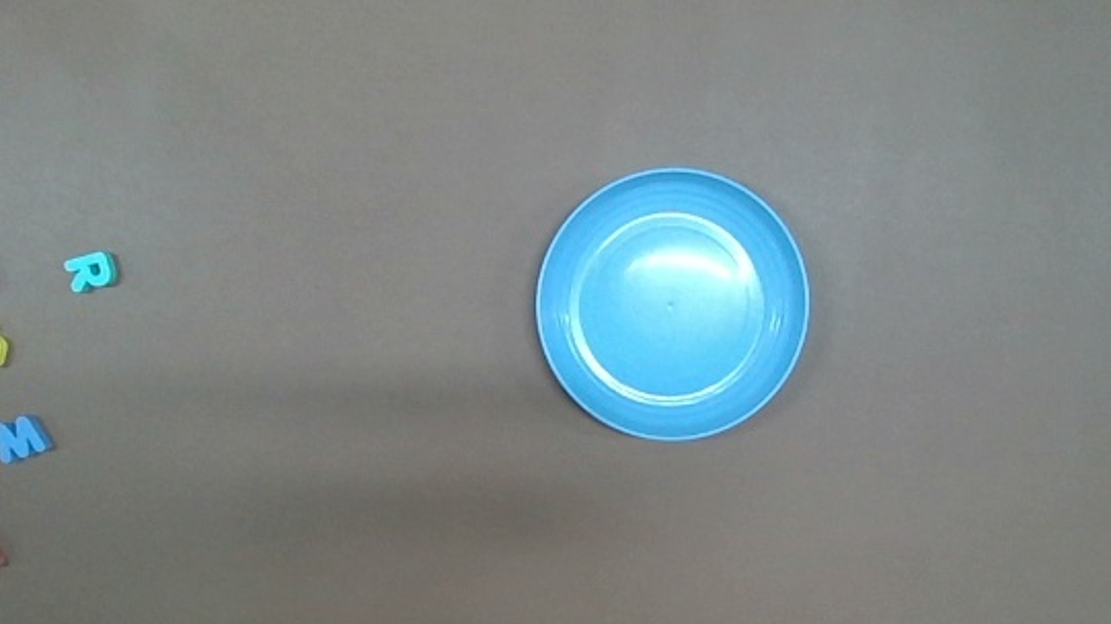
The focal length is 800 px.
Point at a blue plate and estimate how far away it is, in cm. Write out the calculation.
Location: (670, 286)
Edge pixels: (612, 426), (733, 184)
Size in the image = sqrt((733 - 612)^2 + (426 - 184)^2) = 271 px
True size: about 19.6 cm
Distance = focal length * true size / size in the image = 800 * 19.6 / 271 = 57.9 cm
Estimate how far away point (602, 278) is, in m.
0.594
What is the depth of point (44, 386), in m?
0.626
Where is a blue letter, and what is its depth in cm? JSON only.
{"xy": [23, 440], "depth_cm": 62.6}
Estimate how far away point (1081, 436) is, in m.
0.599
